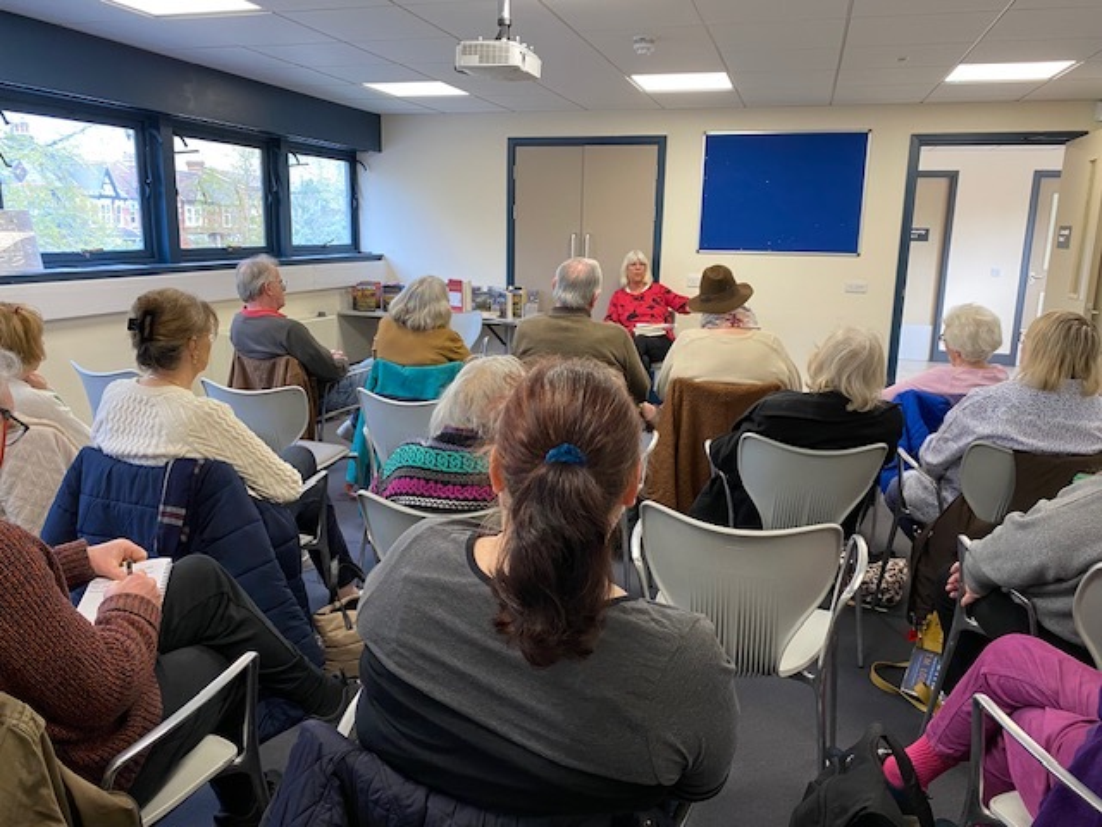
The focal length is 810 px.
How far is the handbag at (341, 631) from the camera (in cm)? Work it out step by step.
Edges: (346, 596), (352, 678)
True size ≈ 24.5 cm
Size in the image = √((352 − 346)² + (678 − 596)²) = 82 px
Distance = focal length × true size ÷ size in the image = 810 × 24.5 ÷ 82 = 242.0 cm
